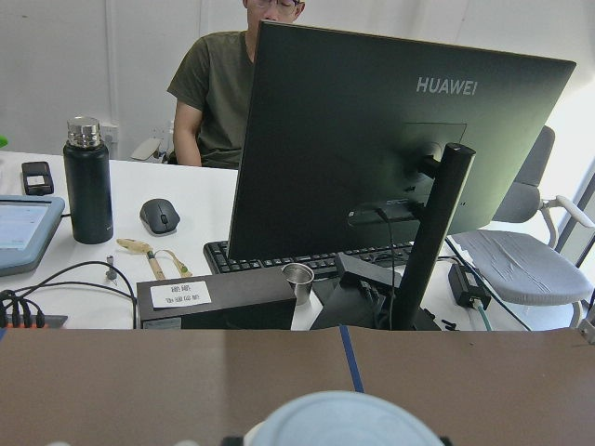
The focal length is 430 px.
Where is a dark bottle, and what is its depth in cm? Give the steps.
Position in the image: (85, 150)
Opposite edges: (83, 117), (91, 244)
Apparent span = sqrt((91 - 83)^2 + (244 - 117)^2) = 127 px
True span ≈ 23.1 cm
Distance from the camera = focal length * true span / apparent span = 430 * 23.1 / 127 = 78.2 cm
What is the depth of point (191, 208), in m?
0.964
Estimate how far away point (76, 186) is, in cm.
73.6
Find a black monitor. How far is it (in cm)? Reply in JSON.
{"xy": [351, 109], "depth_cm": 52.5}
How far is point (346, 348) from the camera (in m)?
0.532
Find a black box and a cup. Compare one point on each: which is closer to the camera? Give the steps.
Black box: at (255, 299), depth ≈ 64.1 cm
Cup: at (298, 274), depth ≈ 75.7 cm
Compare the depths: 64.1 < 75.7
Closer: black box
